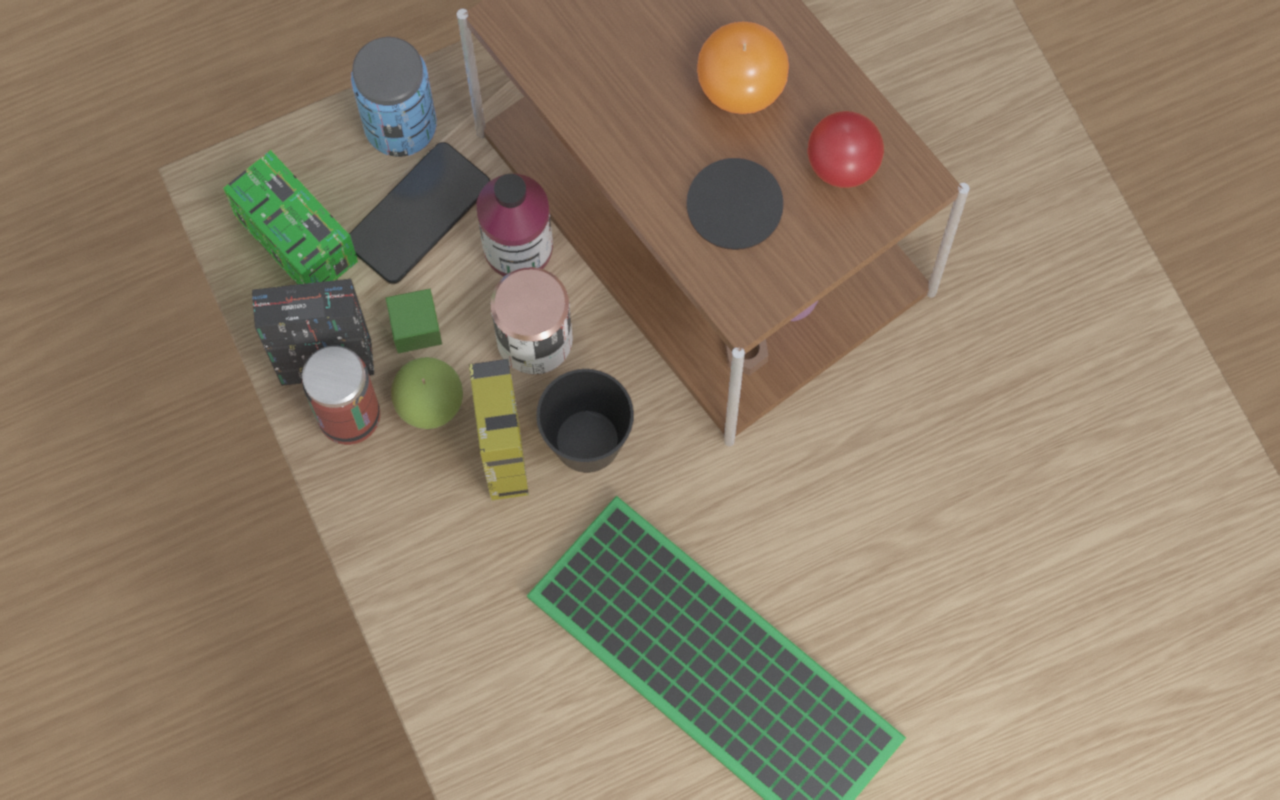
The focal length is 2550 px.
Input: Need to know if the box at <309, 324> is further from the camera than the spot at <185, 258>.
Output: no
Input: In the actual world, the spot at <221, 718> is how far from the jar at <341, 395> in feet?
Output: approx. 2.9 feet
Input: How much distance separates the camera from the jar at <341, 395> in feet?
Output: approx. 7.7 feet
Input: From where this photo was taken, how far away is the coaster at <735, 203> in feet?
Output: approx. 7.4 feet
Input: I need the actual distance from the box at <309, 324> to the spot at <1006, 673>, not the on-screen one. [feet]
Output: approx. 2.4 feet
Input: camera to the ball at <845, 149> distance pls
[feet]
Output: approx. 7.2 feet
Input: What's the range from the camera to the spot at <559, 220> in feet?
Output: approx. 8.3 feet
